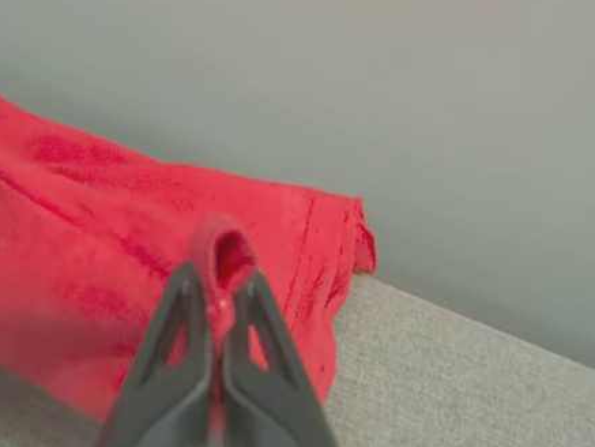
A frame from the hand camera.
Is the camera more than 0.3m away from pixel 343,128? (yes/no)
yes

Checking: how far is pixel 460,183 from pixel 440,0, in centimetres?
12cm

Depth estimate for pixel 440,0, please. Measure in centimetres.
39cm

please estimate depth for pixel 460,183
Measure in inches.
18in

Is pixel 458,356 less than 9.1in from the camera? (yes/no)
no

